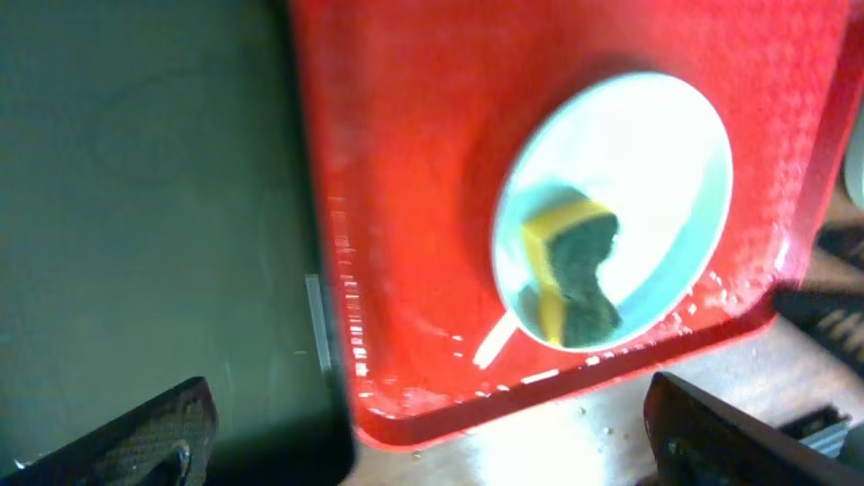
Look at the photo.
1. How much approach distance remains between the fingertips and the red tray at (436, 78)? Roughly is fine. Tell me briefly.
Still 17 cm.
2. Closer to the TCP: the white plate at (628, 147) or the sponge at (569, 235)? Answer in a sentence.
I'd say the sponge.
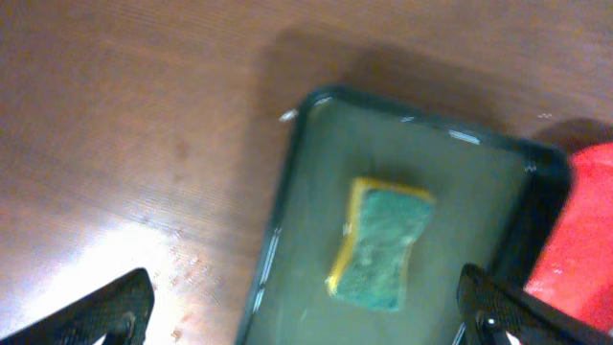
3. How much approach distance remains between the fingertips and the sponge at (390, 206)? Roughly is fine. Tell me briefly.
Still 12 cm.
